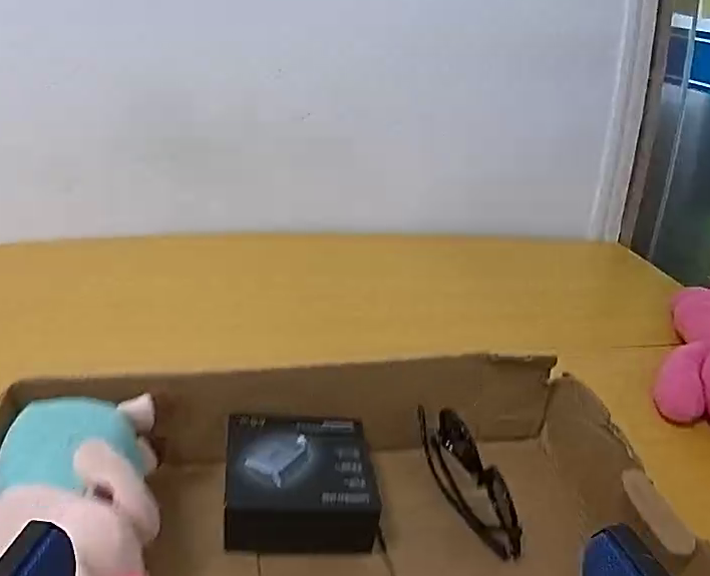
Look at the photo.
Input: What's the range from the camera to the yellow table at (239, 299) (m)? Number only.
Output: 0.747
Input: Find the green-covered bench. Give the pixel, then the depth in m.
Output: Not in this picture
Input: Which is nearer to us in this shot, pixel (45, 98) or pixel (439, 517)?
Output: pixel (439, 517)
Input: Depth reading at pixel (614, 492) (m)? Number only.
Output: 0.410
